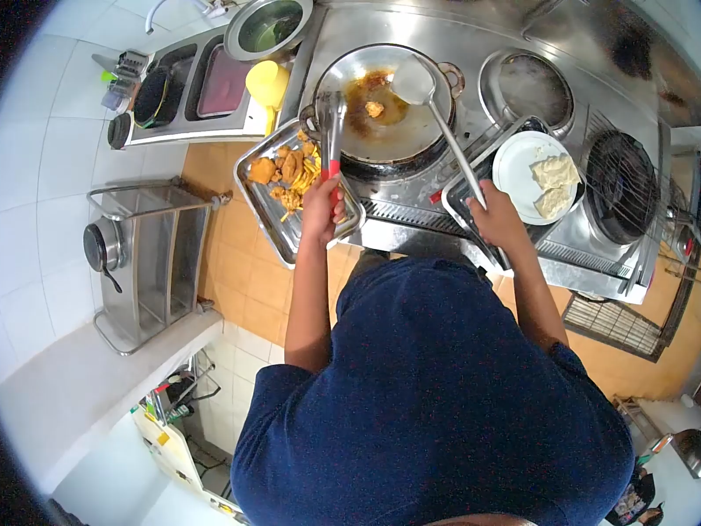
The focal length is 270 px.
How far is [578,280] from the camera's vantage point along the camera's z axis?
23.57 inches

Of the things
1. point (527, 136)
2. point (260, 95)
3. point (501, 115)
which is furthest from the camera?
point (260, 95)

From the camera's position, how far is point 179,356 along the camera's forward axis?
1395 millimetres

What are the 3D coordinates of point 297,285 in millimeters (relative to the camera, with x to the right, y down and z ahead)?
(-95, 39, 474)

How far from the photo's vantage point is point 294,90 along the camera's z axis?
0.638m

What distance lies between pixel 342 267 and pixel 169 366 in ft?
4.224

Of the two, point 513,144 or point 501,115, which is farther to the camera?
point 501,115

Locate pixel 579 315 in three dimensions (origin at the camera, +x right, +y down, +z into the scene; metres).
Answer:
(1.569, 0.376, 1.341)

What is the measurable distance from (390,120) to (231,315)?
185.0cm

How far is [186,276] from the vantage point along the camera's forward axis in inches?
58.70

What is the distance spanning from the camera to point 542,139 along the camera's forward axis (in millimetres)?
460

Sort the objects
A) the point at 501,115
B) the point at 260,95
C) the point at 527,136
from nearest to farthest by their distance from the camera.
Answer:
the point at 527,136
the point at 501,115
the point at 260,95

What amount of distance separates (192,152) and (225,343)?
4.599 feet

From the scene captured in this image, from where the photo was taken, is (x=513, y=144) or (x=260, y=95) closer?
(x=513, y=144)

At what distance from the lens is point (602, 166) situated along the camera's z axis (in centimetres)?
49.0

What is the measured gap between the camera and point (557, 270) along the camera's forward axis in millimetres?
603

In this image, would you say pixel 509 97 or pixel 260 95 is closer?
pixel 509 97

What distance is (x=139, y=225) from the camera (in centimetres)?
92.6

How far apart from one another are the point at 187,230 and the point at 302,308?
1.309 meters

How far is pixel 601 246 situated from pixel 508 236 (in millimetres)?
599

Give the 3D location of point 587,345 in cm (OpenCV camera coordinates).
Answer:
(186.7, 67.6, 144.5)

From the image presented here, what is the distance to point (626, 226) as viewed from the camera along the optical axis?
1.690ft

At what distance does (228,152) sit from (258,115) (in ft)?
3.075
